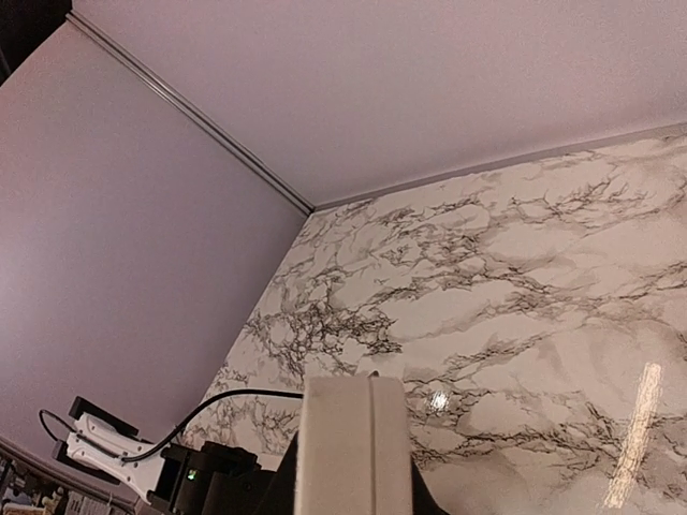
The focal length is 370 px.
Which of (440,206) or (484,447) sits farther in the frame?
(440,206)

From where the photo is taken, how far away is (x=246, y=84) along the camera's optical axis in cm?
73.6

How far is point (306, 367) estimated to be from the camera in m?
0.608

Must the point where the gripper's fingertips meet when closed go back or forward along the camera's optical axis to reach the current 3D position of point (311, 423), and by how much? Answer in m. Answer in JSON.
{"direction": "back", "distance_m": 0.026}

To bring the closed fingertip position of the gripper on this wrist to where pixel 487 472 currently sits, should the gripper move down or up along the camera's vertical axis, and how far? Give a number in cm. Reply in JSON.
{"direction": "down", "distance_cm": 15.2}

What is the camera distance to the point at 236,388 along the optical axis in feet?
2.381

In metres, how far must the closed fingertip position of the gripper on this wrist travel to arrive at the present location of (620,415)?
0.282

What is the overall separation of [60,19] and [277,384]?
1.148 metres

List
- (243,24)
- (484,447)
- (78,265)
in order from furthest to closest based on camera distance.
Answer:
(78,265) > (243,24) > (484,447)

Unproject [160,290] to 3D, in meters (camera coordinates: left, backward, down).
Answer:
(0.442, -0.865, 0.089)

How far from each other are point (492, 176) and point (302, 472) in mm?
568

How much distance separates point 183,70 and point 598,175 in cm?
90.0

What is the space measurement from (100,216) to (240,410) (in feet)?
1.890

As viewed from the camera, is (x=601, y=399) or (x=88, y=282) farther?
(x=88, y=282)

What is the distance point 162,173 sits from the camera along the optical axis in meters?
0.882

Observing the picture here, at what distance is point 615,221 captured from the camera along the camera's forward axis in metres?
0.328

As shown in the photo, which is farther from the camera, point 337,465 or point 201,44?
point 201,44

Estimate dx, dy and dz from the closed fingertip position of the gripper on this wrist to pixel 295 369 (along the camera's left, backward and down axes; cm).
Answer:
(7.1, -53.2, 15.0)

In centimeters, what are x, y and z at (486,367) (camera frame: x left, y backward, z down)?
(-16.3, -36.2, 12.0)

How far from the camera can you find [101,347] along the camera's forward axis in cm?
76.9

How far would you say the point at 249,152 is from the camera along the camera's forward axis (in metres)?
0.997

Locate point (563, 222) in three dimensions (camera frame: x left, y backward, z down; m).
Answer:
(-0.276, -0.389, -0.039)

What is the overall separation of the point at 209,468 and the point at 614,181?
524 millimetres

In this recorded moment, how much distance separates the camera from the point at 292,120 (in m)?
0.780

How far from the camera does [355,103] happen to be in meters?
0.641

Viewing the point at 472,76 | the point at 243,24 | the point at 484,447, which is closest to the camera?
the point at 484,447

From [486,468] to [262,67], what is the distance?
2.454 ft
